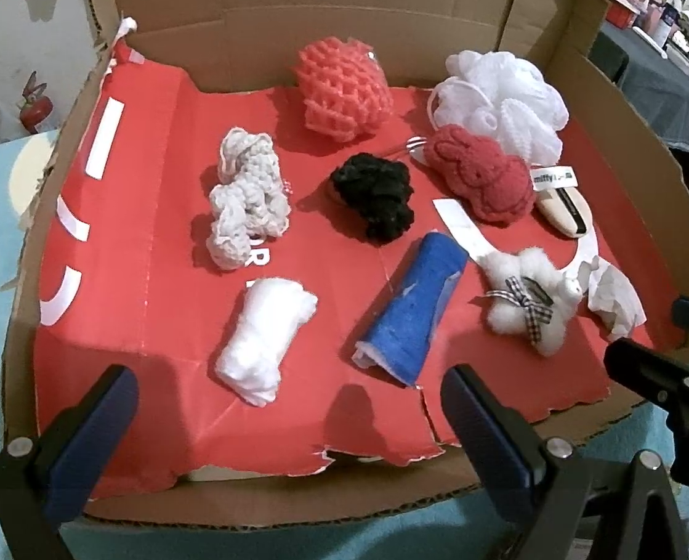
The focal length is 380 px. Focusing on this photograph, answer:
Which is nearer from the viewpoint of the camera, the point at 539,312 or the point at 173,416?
the point at 173,416

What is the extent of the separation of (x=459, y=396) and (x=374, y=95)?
16.1 centimetres

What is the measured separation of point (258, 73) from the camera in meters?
0.23

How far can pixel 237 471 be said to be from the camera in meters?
0.13

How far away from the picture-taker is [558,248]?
0.702 feet

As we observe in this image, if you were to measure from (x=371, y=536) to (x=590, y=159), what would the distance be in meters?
0.30

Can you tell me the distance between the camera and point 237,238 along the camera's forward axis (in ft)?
0.51

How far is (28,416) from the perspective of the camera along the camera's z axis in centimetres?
7.9

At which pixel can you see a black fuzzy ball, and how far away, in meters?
[374, 194], 0.167 meters

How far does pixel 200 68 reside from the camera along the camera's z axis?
0.707 feet

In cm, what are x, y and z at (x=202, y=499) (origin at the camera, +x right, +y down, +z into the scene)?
(-4.6, 7.6, 10.7)

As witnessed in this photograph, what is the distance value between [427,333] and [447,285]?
2.6cm

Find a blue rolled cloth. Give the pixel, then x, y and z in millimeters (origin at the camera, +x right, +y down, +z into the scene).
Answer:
(417, 308), at (31, 12, 157)

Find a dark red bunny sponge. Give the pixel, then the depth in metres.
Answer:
[482,173], 0.197 metres

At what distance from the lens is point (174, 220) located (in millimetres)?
173

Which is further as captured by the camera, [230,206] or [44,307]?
[230,206]

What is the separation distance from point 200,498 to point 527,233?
0.22 m

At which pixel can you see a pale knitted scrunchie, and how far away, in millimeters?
[248, 198], 159 millimeters

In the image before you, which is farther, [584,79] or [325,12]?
[584,79]

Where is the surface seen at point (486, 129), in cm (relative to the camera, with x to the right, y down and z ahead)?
(9.2, -9.2, 21.2)

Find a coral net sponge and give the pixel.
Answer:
(343,90)

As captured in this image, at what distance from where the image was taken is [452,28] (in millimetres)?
226

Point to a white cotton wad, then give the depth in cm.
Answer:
(266, 339), 13.9 cm
